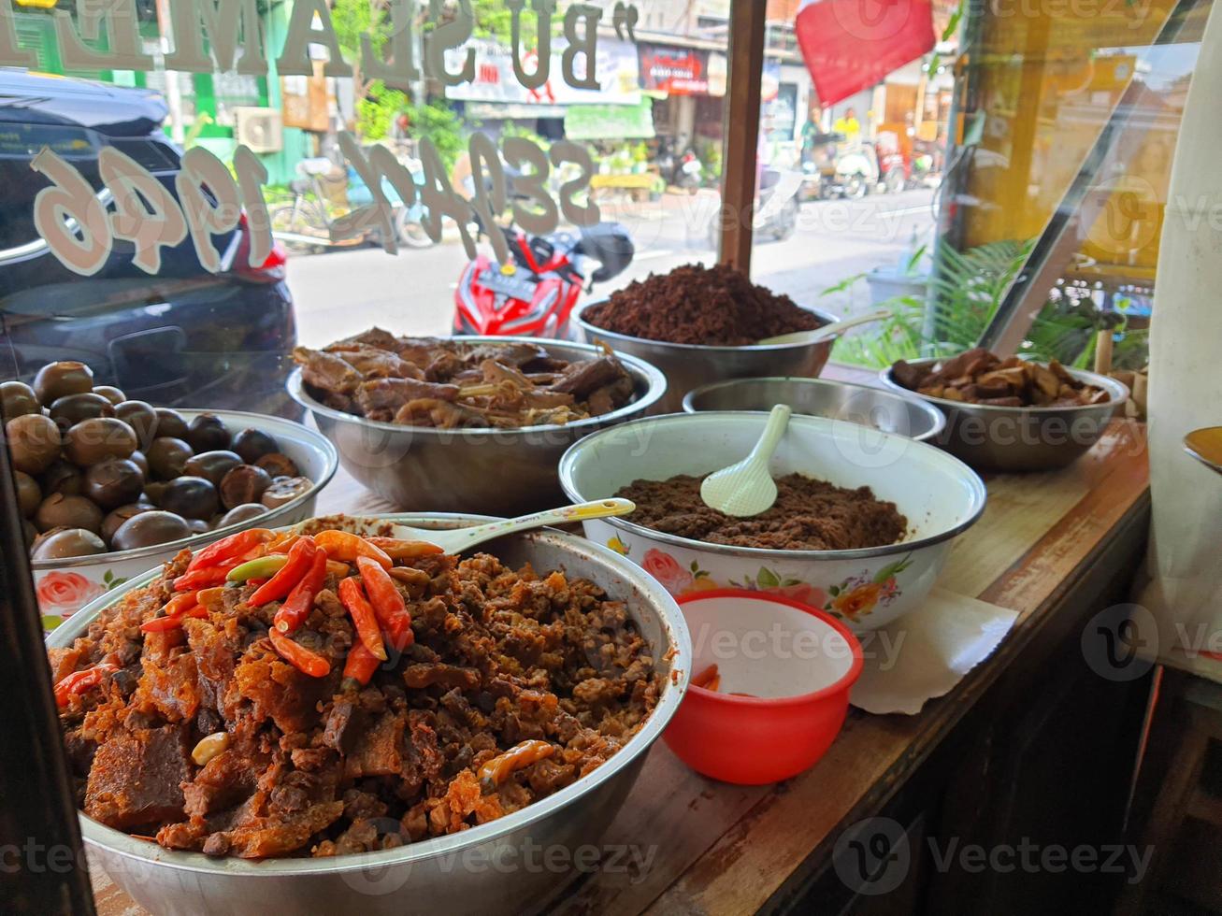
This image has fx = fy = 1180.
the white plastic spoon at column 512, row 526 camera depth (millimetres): 785
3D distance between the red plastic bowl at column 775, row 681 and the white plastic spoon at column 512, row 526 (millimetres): 212
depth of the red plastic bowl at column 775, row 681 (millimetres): 817
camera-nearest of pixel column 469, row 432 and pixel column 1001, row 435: pixel column 469, row 432
